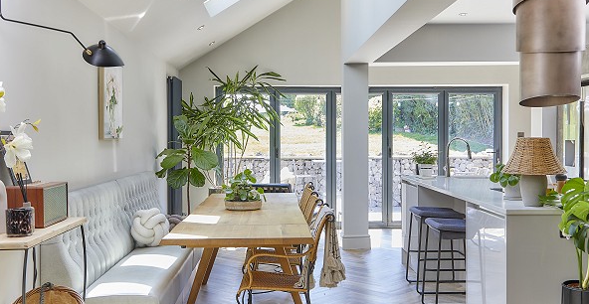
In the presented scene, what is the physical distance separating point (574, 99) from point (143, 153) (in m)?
4.22

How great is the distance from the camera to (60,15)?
3.47 meters

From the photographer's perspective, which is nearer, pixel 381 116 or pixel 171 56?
pixel 171 56

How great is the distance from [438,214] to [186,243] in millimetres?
2270

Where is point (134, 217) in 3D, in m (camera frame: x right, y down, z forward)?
(-1.30, 0.53, 4.47)

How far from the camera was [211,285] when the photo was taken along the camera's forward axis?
493 cm

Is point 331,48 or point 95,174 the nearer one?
point 95,174

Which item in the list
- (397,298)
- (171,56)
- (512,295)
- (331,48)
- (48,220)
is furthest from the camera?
(331,48)

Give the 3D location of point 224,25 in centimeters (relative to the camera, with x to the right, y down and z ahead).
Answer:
(-84, -151, 653)

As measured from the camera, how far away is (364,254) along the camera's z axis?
6.18m

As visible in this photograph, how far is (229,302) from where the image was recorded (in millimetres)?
4425

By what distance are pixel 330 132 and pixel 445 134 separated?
5.53 feet

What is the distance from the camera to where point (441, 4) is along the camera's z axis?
11.4 ft

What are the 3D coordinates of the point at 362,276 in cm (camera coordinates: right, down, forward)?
(65, 119, 523)

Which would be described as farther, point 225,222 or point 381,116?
point 381,116

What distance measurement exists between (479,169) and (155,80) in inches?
186

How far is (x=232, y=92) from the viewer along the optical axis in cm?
701

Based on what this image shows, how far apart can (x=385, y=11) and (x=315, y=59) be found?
3.65 metres

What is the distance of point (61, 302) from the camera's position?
7.91 feet

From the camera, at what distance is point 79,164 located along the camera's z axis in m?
3.75

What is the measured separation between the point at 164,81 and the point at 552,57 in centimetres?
501

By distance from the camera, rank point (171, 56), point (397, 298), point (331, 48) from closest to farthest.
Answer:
point (397, 298), point (171, 56), point (331, 48)

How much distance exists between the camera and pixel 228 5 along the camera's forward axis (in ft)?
19.2
